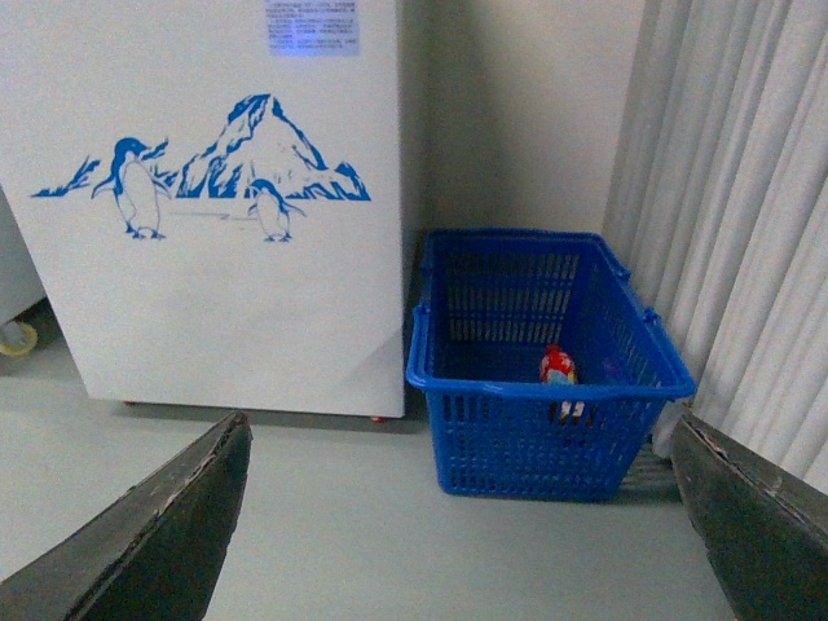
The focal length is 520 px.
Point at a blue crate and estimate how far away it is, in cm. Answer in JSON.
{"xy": [545, 432], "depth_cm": 67.7}
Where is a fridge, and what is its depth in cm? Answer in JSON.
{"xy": [207, 196], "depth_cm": 64.1}
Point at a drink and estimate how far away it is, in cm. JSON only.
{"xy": [558, 365], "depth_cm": 88.5}
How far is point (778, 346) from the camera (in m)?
0.53
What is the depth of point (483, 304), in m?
1.00
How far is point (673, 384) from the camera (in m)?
0.60
